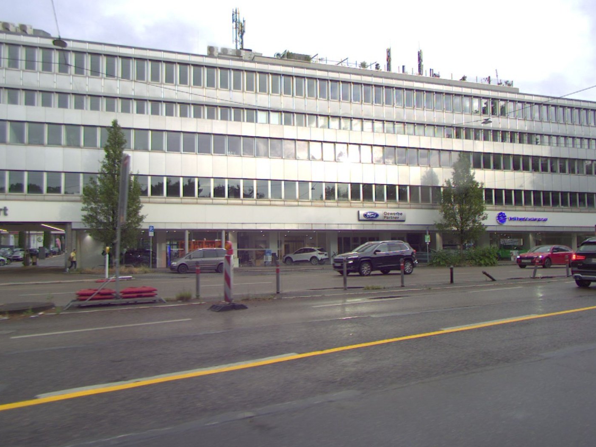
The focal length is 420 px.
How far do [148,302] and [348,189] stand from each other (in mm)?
39703

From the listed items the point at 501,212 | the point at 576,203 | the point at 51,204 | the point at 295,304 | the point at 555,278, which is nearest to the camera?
the point at 295,304

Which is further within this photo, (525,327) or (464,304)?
(464,304)

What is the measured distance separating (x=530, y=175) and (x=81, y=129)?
1739 inches

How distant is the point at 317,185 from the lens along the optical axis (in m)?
40.6

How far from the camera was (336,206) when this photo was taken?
3771 centimetres

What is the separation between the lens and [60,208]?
96.0 feet

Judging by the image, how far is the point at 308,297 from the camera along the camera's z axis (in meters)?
10.6

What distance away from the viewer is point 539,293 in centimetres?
1183

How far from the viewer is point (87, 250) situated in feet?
108

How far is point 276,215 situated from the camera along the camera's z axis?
35498mm

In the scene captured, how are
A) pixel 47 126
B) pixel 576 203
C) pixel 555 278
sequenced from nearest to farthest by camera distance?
pixel 555 278, pixel 47 126, pixel 576 203

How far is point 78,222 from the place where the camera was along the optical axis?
2973cm

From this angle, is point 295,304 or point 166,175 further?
point 166,175

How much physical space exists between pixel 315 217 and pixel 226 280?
91.7 ft

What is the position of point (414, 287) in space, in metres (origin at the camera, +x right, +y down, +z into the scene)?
(3.48, 1.86, 13.01)

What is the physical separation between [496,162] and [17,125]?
150 feet

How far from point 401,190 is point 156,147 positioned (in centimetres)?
2868

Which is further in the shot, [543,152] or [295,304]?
[543,152]

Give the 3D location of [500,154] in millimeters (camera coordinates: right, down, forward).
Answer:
(21128, -6984, 46425)

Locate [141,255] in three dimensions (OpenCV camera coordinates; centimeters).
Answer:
(-1227, 241, 3159)

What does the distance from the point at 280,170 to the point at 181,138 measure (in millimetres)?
9205

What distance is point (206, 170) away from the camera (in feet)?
110
